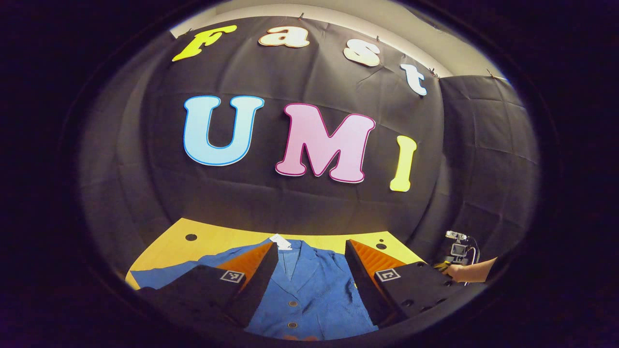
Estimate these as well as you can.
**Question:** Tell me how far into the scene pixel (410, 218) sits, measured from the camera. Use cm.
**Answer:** 78.1

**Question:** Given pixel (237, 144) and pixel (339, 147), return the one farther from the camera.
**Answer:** pixel (339, 147)

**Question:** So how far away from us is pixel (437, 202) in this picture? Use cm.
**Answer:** 69.6

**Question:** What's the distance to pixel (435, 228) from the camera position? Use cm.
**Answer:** 65.1

